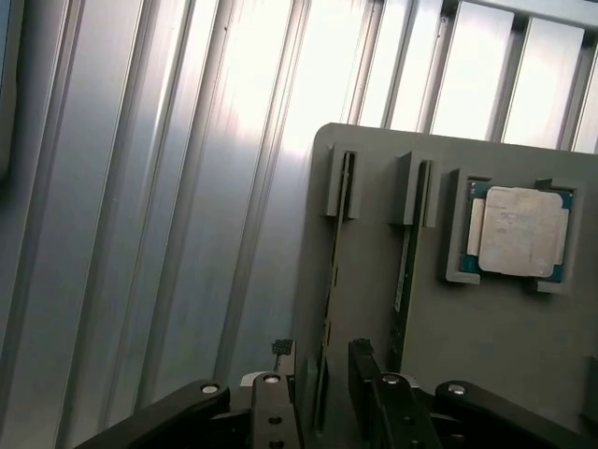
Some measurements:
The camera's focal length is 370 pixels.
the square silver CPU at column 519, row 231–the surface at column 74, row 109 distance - 241 millimeters.
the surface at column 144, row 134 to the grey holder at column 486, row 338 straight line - 214 millimeters.
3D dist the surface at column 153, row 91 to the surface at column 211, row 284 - 110 millimeters.
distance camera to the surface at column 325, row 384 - 185 millimeters.
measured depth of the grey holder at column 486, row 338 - 195 millimeters.
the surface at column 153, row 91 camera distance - 198 millimeters.
